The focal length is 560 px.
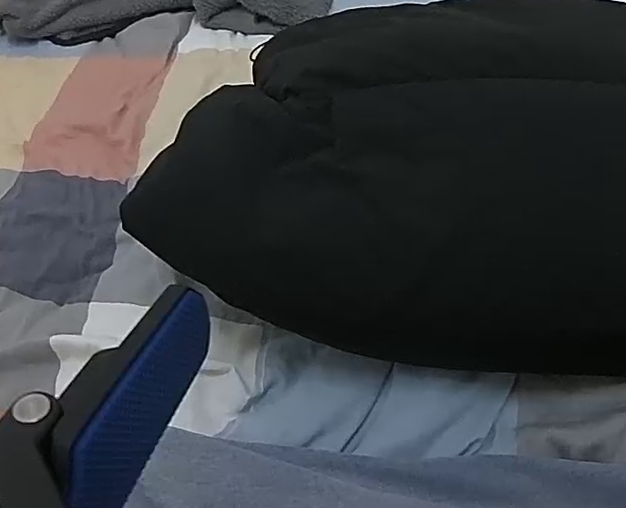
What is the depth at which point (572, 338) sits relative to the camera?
0.29m

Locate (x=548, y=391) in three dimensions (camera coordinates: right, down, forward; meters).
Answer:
(0.155, 0.101, 0.358)

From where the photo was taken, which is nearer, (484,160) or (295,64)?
(484,160)

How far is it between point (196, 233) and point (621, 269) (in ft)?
0.80

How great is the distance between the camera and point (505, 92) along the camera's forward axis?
0.32 meters

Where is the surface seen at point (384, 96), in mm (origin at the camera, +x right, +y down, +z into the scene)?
(44, -99, 341)

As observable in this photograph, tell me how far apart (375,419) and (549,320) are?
140 millimetres

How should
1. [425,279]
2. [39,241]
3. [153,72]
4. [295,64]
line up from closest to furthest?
[425,279], [295,64], [39,241], [153,72]

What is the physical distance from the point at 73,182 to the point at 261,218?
34.3cm

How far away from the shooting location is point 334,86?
36.3 centimetres

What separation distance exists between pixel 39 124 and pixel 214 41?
0.26m

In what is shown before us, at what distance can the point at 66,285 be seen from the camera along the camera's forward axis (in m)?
0.49

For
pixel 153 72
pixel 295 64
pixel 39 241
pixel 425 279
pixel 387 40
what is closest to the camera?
pixel 425 279

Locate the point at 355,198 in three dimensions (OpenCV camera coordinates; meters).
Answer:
(0.024, -0.031, 0.313)

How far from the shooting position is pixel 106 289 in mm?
477

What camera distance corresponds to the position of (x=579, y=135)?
293 millimetres

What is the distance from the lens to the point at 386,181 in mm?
312

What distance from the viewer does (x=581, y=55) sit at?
32.1 cm

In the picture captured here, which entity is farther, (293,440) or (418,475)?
(293,440)

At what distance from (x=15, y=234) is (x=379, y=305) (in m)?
0.42

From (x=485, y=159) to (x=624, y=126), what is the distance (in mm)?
91

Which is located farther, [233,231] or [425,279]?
[233,231]

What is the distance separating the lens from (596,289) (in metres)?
0.28
